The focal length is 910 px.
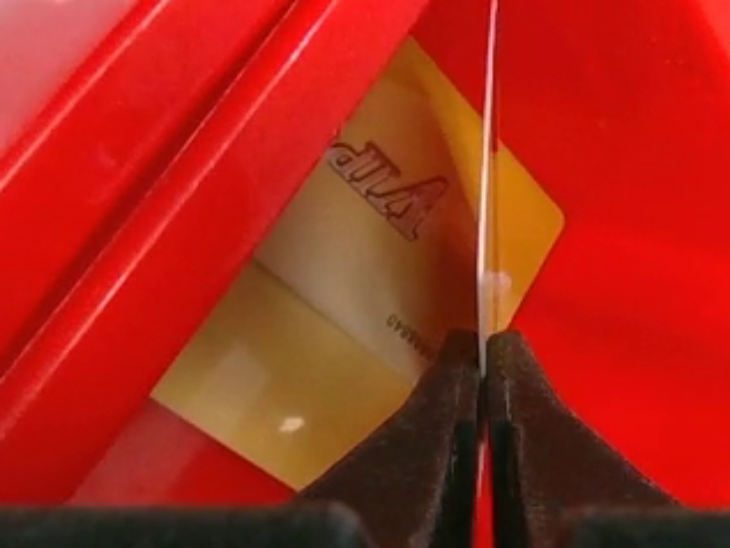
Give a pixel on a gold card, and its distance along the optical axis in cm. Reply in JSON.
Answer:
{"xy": [348, 295], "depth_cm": 18.3}

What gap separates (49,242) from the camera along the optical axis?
79 mm

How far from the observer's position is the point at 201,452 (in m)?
0.175

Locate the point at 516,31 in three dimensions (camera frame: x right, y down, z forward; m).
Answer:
(0.026, -0.041, 0.150)

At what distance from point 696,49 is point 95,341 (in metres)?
0.092

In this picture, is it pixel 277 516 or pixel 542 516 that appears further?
pixel 542 516

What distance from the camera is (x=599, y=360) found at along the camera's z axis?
181 mm

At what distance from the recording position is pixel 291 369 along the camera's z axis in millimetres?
180

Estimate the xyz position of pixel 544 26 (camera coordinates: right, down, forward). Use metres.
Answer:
(0.029, -0.040, 0.144)

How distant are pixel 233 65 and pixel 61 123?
1.6 cm

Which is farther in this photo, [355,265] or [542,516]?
[355,265]

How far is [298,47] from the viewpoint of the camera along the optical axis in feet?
0.279

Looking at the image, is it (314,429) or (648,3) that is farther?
(314,429)

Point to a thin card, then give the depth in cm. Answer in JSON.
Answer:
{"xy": [475, 148], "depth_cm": 19.2}

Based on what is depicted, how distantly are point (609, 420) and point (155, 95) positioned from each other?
0.392 ft

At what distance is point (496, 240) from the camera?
19.9 centimetres

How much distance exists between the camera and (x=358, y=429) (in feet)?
0.625

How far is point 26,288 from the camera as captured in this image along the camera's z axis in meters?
0.079

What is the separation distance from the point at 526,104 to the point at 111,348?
113mm
